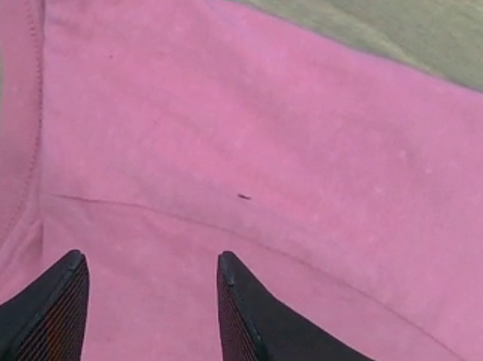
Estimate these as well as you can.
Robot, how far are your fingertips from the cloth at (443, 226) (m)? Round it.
0.15 m
